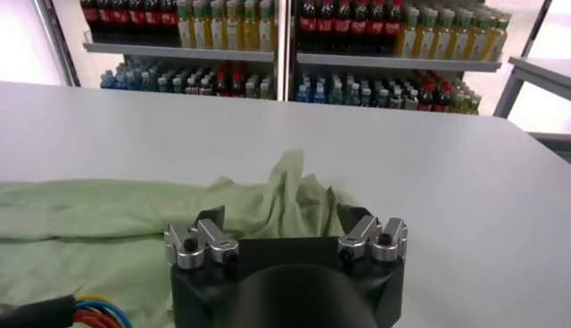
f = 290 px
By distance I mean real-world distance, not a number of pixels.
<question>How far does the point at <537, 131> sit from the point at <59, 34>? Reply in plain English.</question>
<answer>Looks like 3.20 m.</answer>
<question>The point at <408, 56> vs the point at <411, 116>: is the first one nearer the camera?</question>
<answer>No.</answer>
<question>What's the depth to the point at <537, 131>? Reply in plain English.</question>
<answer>The camera is 1.93 m from the point at <537, 131>.</answer>
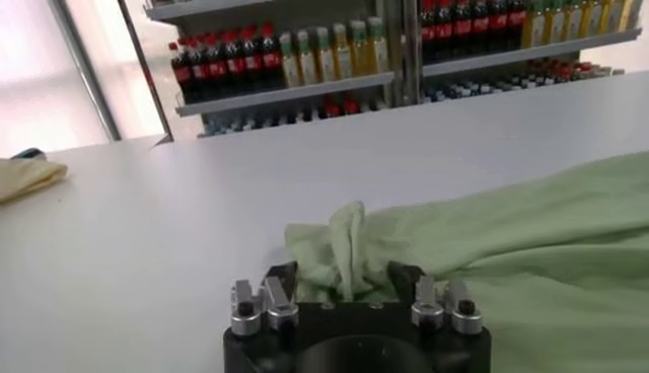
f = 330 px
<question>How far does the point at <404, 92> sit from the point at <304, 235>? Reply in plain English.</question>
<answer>Looks like 1.10 m.</answer>
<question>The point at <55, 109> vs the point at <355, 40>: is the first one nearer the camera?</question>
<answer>No.</answer>
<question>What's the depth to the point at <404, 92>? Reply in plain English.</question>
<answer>The camera is 1.25 m from the point at <404, 92>.</answer>
